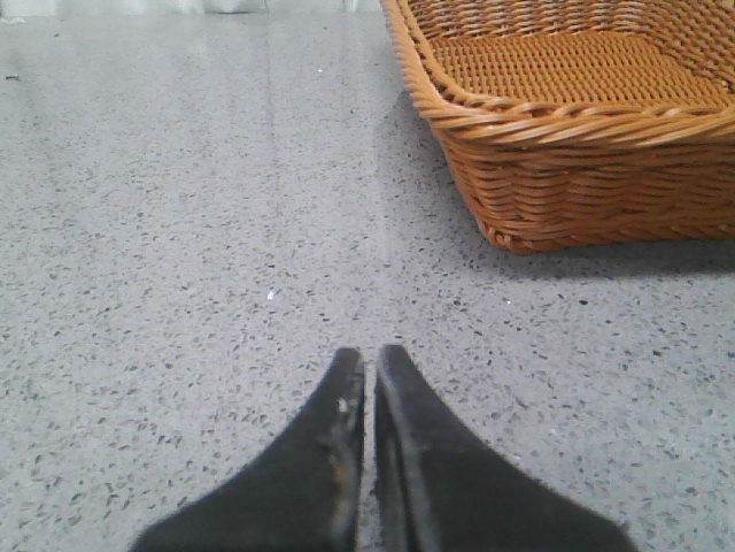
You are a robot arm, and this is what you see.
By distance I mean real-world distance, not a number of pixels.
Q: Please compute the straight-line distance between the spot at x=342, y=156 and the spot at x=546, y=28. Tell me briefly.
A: About 24.2 cm, straight-line.
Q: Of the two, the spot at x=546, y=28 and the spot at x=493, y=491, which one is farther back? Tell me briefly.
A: Looks like the spot at x=546, y=28.
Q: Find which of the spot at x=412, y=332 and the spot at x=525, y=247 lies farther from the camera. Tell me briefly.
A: I'd go with the spot at x=525, y=247.
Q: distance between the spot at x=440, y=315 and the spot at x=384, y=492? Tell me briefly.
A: Approximately 10.7 cm.
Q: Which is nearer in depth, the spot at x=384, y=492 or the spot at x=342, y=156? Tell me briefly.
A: The spot at x=384, y=492 is the nearer one.
